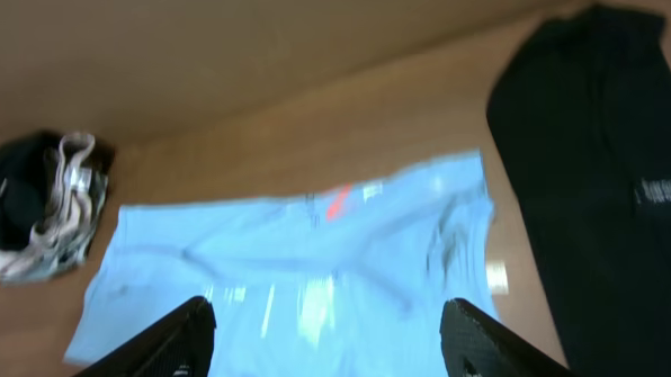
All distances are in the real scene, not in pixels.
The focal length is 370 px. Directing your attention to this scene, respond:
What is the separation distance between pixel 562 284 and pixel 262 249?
421mm

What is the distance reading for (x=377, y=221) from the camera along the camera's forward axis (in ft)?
1.811

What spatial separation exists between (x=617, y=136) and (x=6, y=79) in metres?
0.919

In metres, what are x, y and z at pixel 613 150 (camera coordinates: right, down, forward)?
(0.353, -0.049, 0.469)

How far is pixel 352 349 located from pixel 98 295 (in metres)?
0.507

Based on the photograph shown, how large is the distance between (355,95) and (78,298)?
656 millimetres

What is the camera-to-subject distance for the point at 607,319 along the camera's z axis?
0.413m

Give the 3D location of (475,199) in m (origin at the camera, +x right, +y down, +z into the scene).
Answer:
(0.196, 0.016, 0.516)

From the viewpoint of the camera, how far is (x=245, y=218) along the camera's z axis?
2.075 ft

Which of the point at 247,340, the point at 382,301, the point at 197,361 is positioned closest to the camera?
the point at 197,361

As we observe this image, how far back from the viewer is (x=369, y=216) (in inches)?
22.02

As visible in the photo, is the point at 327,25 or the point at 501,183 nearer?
the point at 501,183

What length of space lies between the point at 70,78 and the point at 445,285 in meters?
0.679

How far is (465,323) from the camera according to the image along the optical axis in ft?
0.266

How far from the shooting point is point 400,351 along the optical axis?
18.59 inches

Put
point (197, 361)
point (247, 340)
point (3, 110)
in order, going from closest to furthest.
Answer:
point (197, 361), point (247, 340), point (3, 110)

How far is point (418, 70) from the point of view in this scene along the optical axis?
0.634 metres

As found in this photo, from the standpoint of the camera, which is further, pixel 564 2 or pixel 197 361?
pixel 564 2

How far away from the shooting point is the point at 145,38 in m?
0.542

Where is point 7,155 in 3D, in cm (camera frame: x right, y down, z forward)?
(-63.8, -6.3, 68.7)

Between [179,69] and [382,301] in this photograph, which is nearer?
[382,301]

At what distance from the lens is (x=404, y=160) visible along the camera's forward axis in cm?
57.7

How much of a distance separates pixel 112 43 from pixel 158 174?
28.6 centimetres
